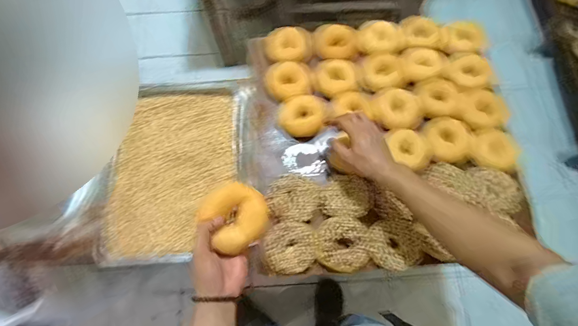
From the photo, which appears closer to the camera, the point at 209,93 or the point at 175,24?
the point at 209,93

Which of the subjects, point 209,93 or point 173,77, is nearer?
point 209,93

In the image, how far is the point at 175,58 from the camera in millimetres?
1671

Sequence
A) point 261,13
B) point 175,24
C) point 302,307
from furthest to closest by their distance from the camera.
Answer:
point 175,24 > point 261,13 > point 302,307

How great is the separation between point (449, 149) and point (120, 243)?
71.0 cm

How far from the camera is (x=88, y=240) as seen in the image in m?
0.613

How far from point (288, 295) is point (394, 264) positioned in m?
0.205

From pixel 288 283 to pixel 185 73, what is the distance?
1405 mm

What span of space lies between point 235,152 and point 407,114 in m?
0.393

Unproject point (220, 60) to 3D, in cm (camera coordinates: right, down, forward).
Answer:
(-36.7, -55.0, 168.4)

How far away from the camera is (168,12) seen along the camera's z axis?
6.164 feet

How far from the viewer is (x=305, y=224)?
0.619 meters

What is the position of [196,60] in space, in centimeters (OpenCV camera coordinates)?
(-48.8, -53.9, 164.4)

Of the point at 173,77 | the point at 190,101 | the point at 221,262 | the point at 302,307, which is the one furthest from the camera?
the point at 173,77

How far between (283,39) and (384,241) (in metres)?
0.516

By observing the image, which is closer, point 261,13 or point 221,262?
point 221,262

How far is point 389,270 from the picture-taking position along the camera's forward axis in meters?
0.581

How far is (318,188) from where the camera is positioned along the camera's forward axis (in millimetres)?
635

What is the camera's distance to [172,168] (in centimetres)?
68.2

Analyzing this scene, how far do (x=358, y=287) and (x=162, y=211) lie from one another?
0.415 m

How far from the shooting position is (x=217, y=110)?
0.712 metres

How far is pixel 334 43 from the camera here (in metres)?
0.758

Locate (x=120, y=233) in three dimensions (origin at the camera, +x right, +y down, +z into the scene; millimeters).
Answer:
(-335, 141, 624)
